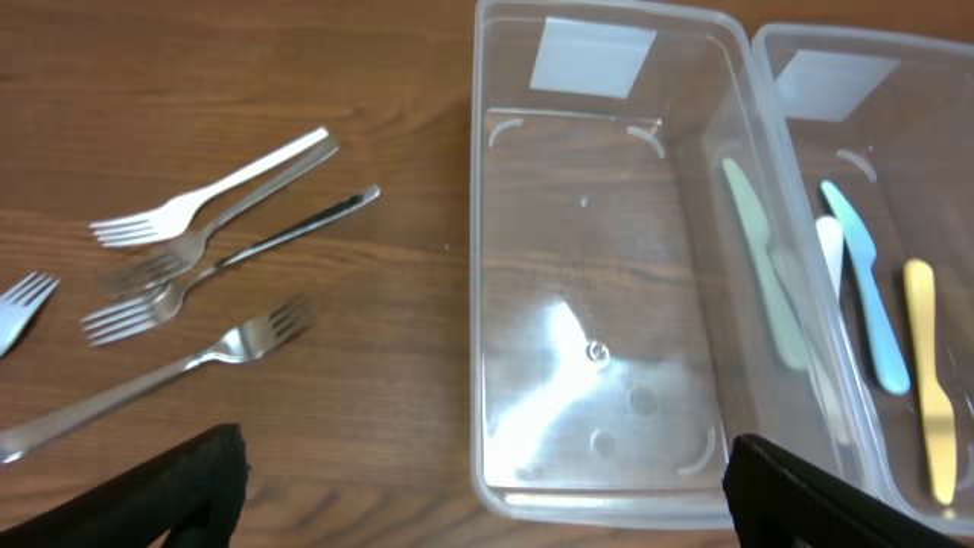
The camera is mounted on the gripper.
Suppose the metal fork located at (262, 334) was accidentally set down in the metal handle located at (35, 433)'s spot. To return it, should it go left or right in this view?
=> Right.
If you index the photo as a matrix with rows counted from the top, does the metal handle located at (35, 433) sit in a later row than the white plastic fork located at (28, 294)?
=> Yes.
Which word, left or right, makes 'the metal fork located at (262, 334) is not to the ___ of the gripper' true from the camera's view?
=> Right.
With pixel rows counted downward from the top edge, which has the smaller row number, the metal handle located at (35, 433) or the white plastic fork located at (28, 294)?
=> The white plastic fork.
